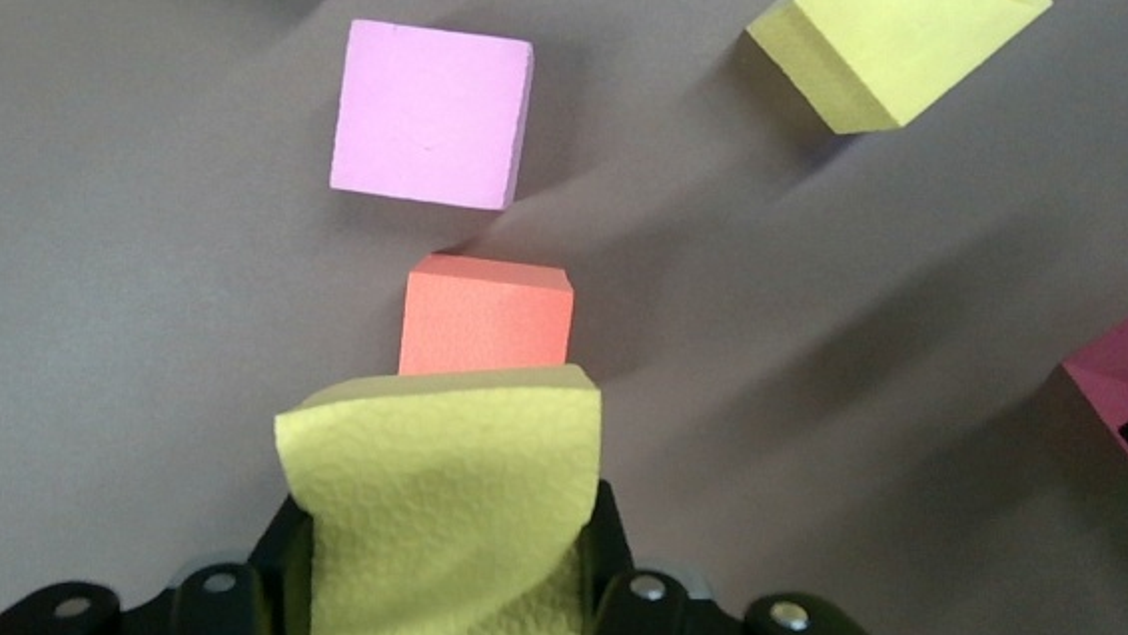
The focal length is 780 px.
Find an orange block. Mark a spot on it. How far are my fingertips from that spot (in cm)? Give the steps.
Where the fingertips would meet: at (452, 540), depth ≈ 16.4 cm
Orange block: at (480, 314), depth ≈ 27.6 cm
Ahead = object depth - fingertip depth = 27.6 - 16.4 = 11.2 cm
Right of the fingertips ≈ 0.3 cm
Down from the fingertips ≈ -3.9 cm
Total distance = √(ahead² + right² + down²) = √(11.2² + 0.3² + (-3.9)²) = 11.9 cm
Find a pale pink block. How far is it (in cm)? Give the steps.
Pixel: (430, 128)
Edges: (339, 103), (523, 127)
Size in the image = √((523 - 339)² + (127 - 103)²) = 186 px
Actual size ≈ 6.5 cm
Distance = focal length · actual size / size in the image = 780 · 6.5 / 186 = 27.3 cm
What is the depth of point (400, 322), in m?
0.341
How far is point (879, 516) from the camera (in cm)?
34.1
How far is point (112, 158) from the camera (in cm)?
33.9
